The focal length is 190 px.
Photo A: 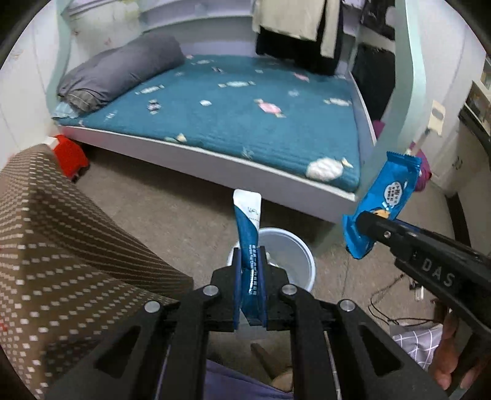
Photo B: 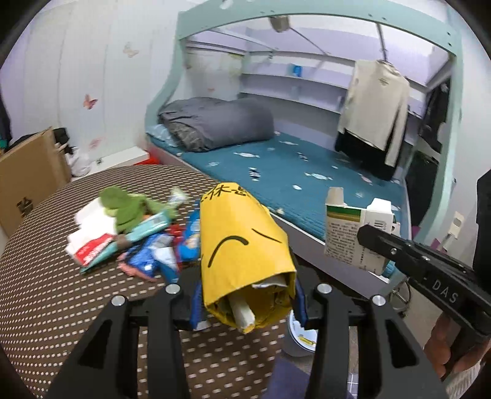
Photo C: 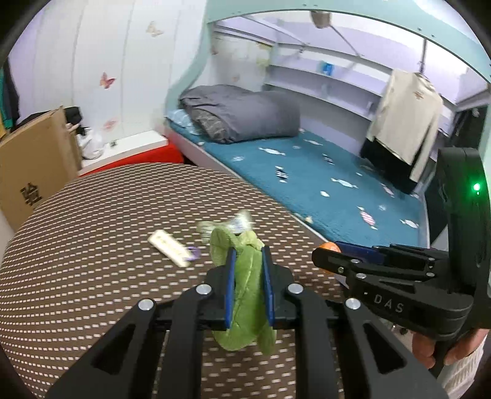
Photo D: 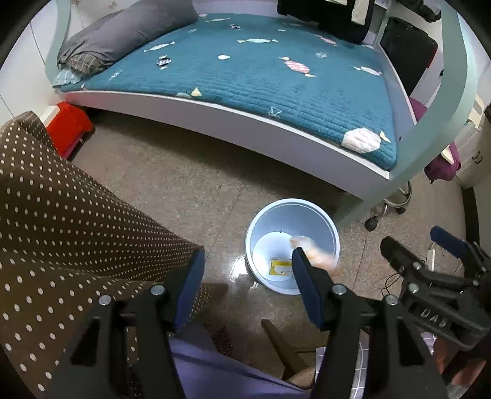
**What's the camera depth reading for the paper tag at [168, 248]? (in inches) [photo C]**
8.2 inches

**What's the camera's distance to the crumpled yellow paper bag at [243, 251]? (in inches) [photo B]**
3.2 inches

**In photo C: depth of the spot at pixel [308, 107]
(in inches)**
65.3 inches

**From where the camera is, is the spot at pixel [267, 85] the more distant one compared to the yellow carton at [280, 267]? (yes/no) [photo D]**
no

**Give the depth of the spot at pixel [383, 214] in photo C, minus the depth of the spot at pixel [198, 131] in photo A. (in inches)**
11.3 inches

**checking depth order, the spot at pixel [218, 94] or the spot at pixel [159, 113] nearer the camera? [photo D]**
the spot at pixel [218, 94]

